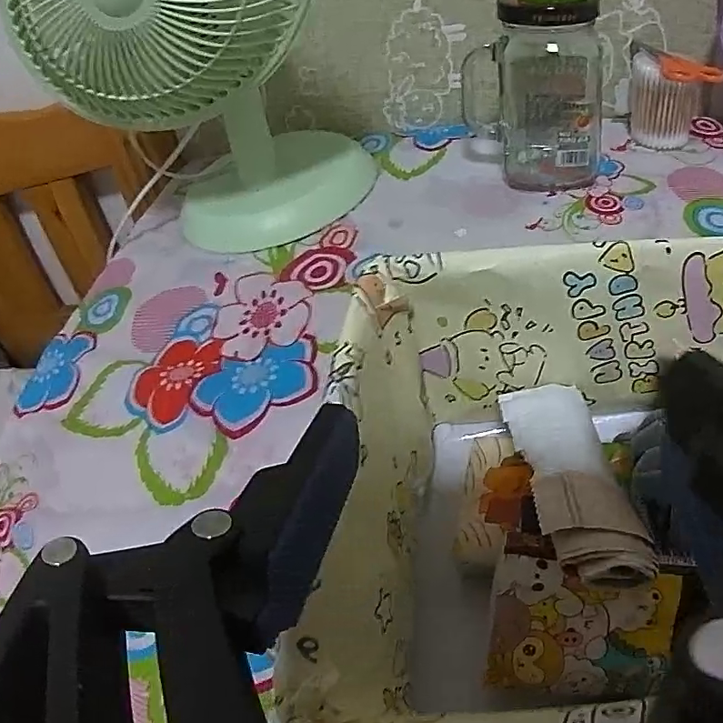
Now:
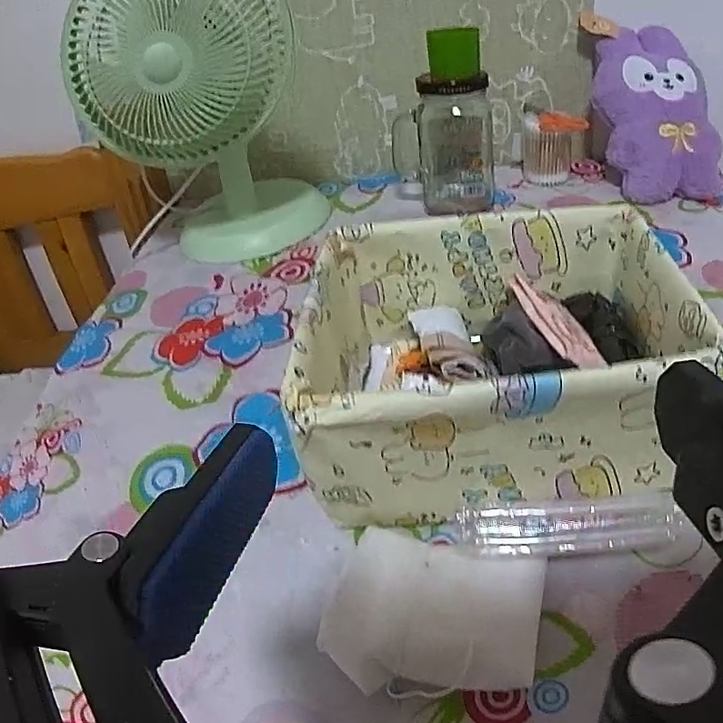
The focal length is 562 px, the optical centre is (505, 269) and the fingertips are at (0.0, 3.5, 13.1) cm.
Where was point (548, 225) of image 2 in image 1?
out of view
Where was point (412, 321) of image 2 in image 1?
[505, 408]
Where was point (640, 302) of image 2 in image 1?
out of view
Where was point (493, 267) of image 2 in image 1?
[642, 326]
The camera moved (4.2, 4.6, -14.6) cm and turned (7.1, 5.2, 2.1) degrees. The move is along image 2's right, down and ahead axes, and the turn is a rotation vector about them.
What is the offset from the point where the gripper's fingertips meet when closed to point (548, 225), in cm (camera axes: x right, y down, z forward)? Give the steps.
In image 1: out of view, so can't triangulate
Estimated depth ≈ 34.6 cm
Right of the camera = (x − centre x) × depth / focal length = (548 − 505) × 34.6 / 562 = 2.6 cm
Down from the camera = (y − centre y) × depth / focal length = (225 − 269) × 34.6 / 562 = -2.7 cm
Offset = (right, down, depth) − fingertips = (2.6, -2.7, 34.6) − (0.0, 3.5, 13.1) = (2.6, -6.2, 21.5) cm
Is that point where the fingertips would close? no
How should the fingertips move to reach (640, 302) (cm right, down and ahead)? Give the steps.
In image 1: out of view, so can't triangulate
Estimated depth ≈ 32.4 cm
Right of the camera ≈ 8.0 cm
Down from the camera ≈ 2.0 cm
Offset = (right, down, depth) − fingertips = (8.0, 2.0, 32.4) − (0.0, 3.5, 13.1) = (8.0, -1.5, 19.3) cm
Is that point where the fingertips would close? no
